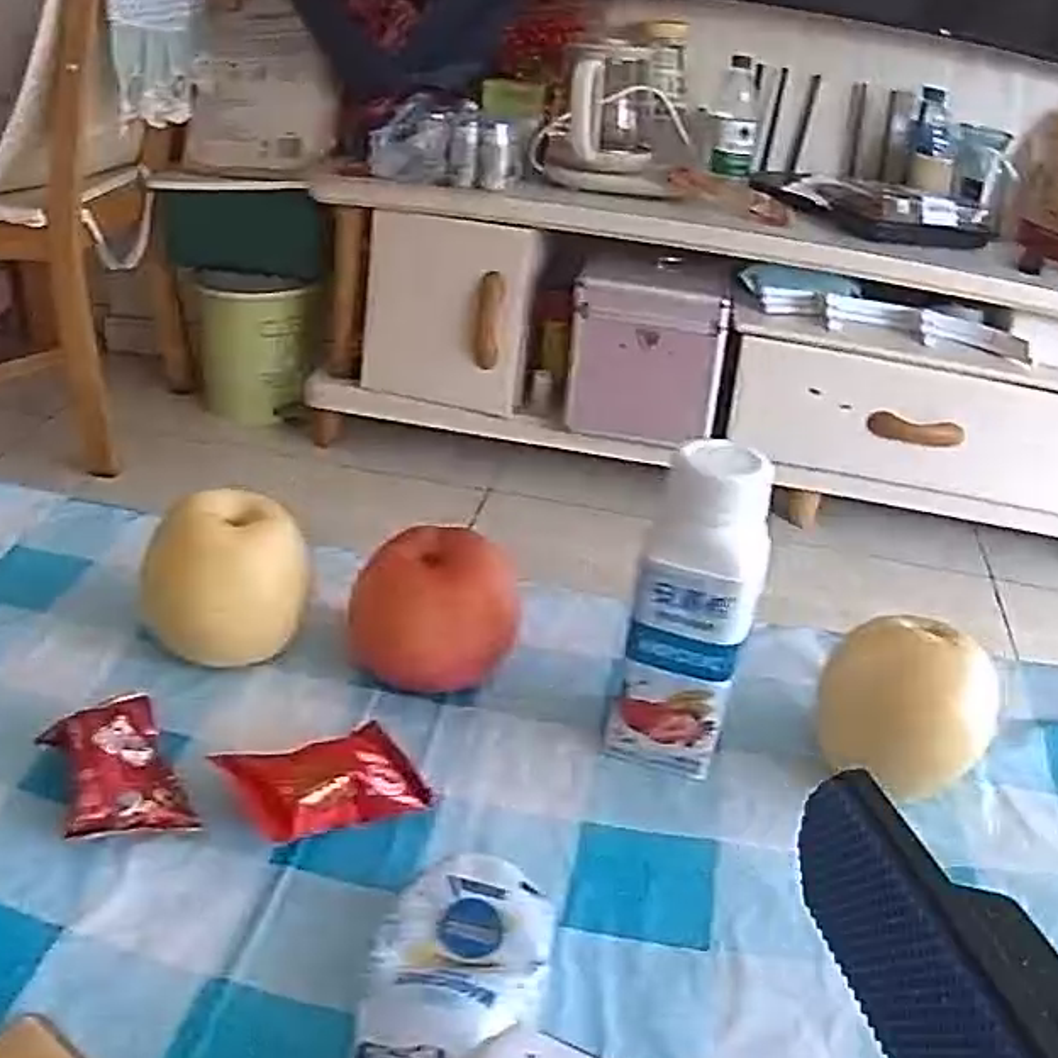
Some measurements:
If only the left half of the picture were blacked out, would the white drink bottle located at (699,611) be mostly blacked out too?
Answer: No
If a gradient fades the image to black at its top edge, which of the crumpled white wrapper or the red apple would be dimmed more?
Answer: The red apple
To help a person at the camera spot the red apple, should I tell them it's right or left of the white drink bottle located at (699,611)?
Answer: Left
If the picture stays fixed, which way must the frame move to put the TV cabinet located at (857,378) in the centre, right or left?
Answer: Right
